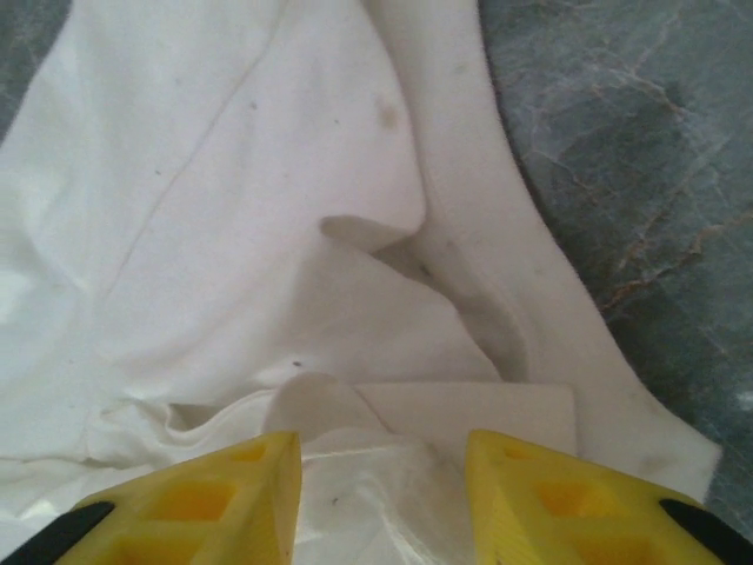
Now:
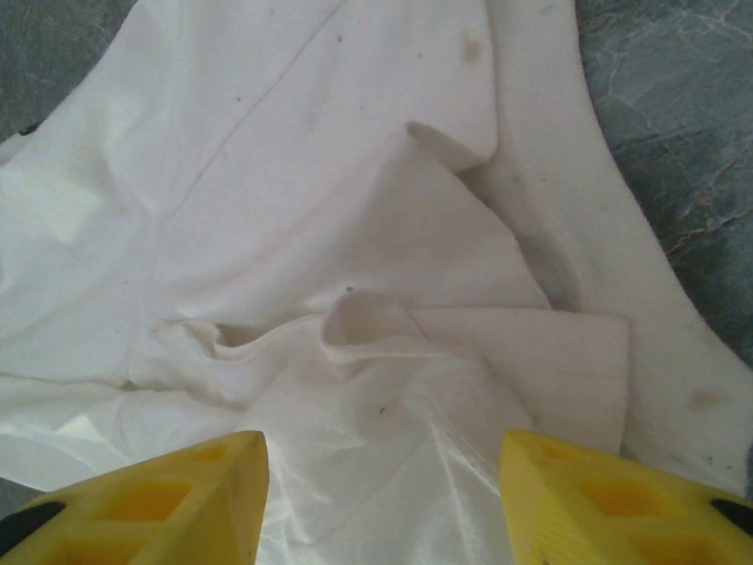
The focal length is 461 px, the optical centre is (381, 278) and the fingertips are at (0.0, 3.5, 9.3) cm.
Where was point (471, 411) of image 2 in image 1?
[419, 504]
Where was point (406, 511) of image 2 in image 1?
out of view
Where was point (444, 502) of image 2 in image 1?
out of view
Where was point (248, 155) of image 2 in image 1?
[176, 229]
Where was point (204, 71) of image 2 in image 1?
[117, 145]
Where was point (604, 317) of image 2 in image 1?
[547, 385]
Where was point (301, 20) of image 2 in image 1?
[211, 89]
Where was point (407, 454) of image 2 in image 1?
[365, 544]
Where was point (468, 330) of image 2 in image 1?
[416, 410]
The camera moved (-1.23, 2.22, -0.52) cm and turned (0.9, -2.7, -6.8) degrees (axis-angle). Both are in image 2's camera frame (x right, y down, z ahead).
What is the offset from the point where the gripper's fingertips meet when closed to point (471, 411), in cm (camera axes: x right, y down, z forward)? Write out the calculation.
In image 1: (419, 504)
Lens distortion: small
Without the rotation = (419, 504) rotated by (-0.9, 2.7, 6.8) degrees = (413, 518)
Disparity in y = 518 - 411 = 107 px
Pixels from centre = 518 - 278 = 240 px
Depth = (focal length * move down - pixels from centre * move ahead) / disparity = (461 * 2.22 - 240 * (-0.52)) / 107 = (1023.42 - (-124.8)) / 107 = 1148.22 / 107 = 10.7 cm
Right of the camera = (x - centre x) * depth / focal length = (471 - 381) * 10.7 / 461 = 2.1 cm
Down from the camera = (y - centre y) * depth / focal length = (411 - 278) * 10.7 / 461 = 3.1 cm
Offset = (right, down, depth) - fingertips = (2.1, 3.1, 10.7) - (0.0, 3.5, 9.3) = (2.1, -0.4, 1.4) cm
Between the fingers? maybe
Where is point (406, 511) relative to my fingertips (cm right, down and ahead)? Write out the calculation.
In image 1: out of view, so can't triangulate
Estimated depth: about 11.7 cm
Right of the camera = (x - centre x) * depth / focal length = (406 - 381) * 11.7 / 461 = 0.6 cm
Down from the camera = (y - centre y) * depth / focal length = (511 - 278) * 11.7 / 461 = 5.9 cm
Offset = (right, down, depth) - fingertips = (0.6, 5.9, 11.7) - (0.0, 3.5, 9.3) = (0.6, 2.4, 2.4) cm
Between the fingers? no
